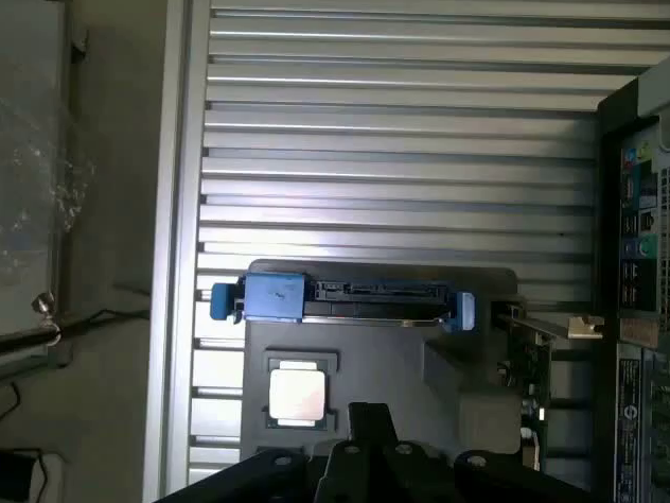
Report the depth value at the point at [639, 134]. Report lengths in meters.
I'd say 0.304 meters.

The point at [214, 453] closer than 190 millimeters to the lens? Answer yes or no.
no

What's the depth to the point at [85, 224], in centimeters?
Around 118.5 centimeters.

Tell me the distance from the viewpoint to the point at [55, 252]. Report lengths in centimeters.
It's about 109.7 centimeters away.

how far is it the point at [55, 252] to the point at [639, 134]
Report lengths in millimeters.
roughly 1252 millimeters

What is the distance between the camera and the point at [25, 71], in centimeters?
Looks like 115.5 centimeters.

